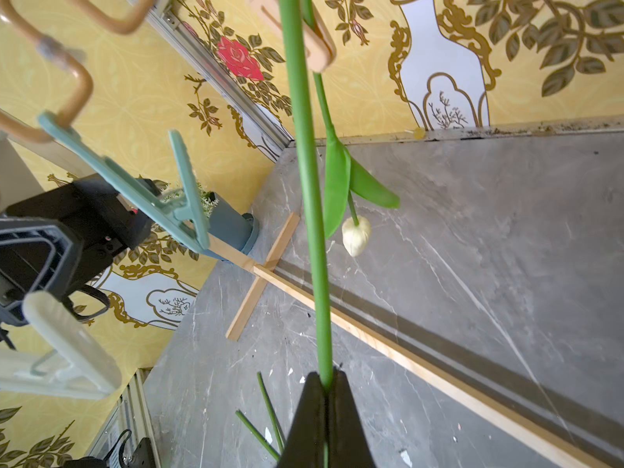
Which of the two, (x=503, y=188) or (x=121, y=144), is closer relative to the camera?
(x=503, y=188)

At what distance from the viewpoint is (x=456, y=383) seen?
239mm

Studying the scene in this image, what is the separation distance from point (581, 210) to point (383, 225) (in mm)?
235

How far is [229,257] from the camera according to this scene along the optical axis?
50.0 centimetres

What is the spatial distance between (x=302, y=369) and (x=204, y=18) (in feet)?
2.22

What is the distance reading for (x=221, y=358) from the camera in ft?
1.75

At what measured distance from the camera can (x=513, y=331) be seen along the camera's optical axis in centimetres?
26.6

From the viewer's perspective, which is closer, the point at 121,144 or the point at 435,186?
the point at 435,186

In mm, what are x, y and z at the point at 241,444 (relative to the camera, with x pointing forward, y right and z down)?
(407, -107, 303)

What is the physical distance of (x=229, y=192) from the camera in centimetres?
80.2

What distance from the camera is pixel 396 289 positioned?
36.8 centimetres

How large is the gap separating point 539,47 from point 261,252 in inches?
22.13

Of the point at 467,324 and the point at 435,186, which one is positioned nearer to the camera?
the point at 467,324

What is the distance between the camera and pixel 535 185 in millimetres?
318

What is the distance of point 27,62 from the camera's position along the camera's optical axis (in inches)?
19.89

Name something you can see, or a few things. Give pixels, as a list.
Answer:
- light-blue peg (188,183)

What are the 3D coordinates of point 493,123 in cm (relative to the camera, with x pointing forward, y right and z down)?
(41.4, 29.1, -16.6)

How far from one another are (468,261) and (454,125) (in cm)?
25.5
